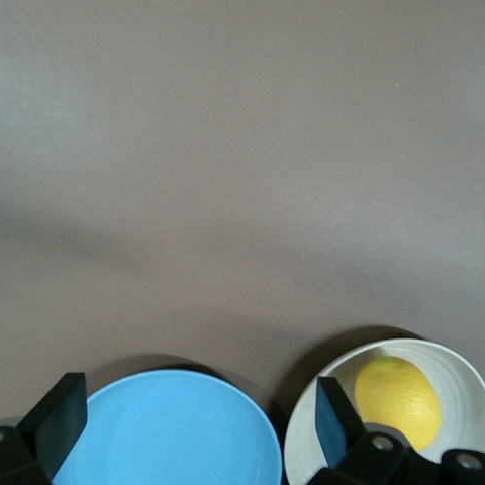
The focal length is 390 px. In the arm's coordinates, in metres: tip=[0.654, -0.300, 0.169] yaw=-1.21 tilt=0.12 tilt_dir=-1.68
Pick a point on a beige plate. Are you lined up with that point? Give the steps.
Beige plate: at (466, 389)
Going straight down, the gripper lands at: (192, 292)
Offset right in the image: about 0.245 m
Offset up in the image: about -0.098 m
Image right, in the arm's axes = (cos(yaw), sin(yaw)) = (cos(-1.21), sin(-1.21)) = (0.353, -0.936)
Image up, in the arm's axes = (-sin(yaw), cos(yaw)) = (0.936, 0.353)
Move = offset right * image right + offset up * image up = 0.245 * (0.353, -0.936) + (-0.098) * (0.936, 0.353) = (-0.005, -0.264) m
New position = tip + move = (0.654, -0.300) + (-0.005, -0.264) = (0.649, -0.564) m
Length of the move = sqrt((-0.005)^2 + (-0.264)^2) = 0.264 m
Lined up (within 0.02 m)? 0.264 >= 0.02, so no
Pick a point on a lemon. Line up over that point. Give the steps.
Lemon: at (395, 399)
Going straight down, the gripper lands at: (192, 292)
Offset right in the image: about 0.154 m
Offset up in the image: about -0.077 m
Image right, in the arm's axes = (cos(yaw), sin(yaw)) = (cos(-1.21), sin(-1.21)) = (0.353, -0.936)
Image up, in the arm's axes = (-sin(yaw), cos(yaw)) = (0.936, 0.353)
Move = offset right * image right + offset up * image up = 0.154 * (0.353, -0.936) + (-0.077) * (0.936, 0.353) = (-0.018, -0.171) m
New position = tip + move = (0.654, -0.300) + (-0.018, -0.171) = (0.636, -0.471) m
Length of the move = sqrt((-0.018)^2 + (-0.171)^2) = 0.172 m
Lined up before moving (within 0.02 m)? 0.172 >= 0.02, so no
